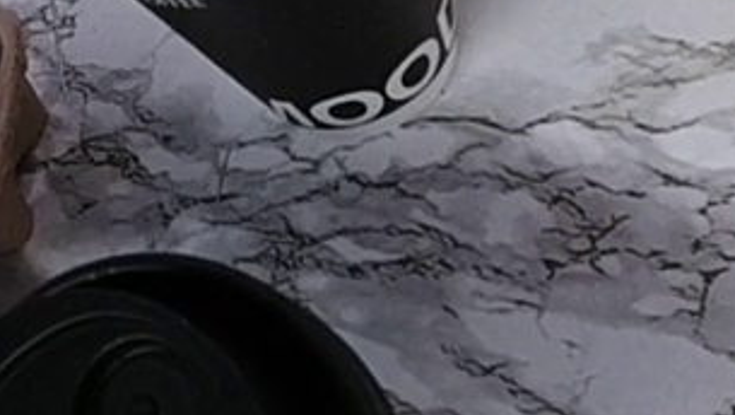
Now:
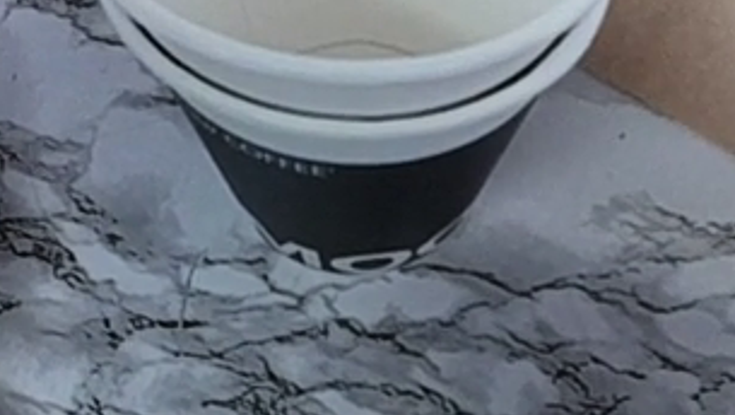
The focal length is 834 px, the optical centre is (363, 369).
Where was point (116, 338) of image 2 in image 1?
[168, 218]
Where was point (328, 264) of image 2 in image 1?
[313, 117]
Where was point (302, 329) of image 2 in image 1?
[317, 188]
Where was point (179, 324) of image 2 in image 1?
[217, 199]
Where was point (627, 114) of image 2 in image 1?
out of view
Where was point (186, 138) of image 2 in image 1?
hidden
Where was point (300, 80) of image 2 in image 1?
out of view
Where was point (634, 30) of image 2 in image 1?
out of view
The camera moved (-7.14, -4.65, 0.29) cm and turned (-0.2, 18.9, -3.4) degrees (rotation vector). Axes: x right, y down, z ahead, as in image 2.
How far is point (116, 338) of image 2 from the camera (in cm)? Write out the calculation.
Match in image 1: (168, 218)
Lens distortion: small
With the camera's turn undone = (168, 218) rotated by (0.2, -18.9, 3.4) degrees = (-148, 171)
Disparity in x = -148 − 116 = -264 px
Pixels from centre = -148 − 363 = -511 px
Depth = (focal length × move right − pixels from centre × move ahead) / disparity = (834 × (-7.14) − (-511) × 0.29) / (-264) = (-5954.76 − (-148.19)) / (-264) = -5806.57 / (-264) = 22.0 cm
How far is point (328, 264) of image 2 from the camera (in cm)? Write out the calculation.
Match in image 1: (313, 117)
Lens distortion: too large to triangulate
Depth by eye ≈ 20.1 cm
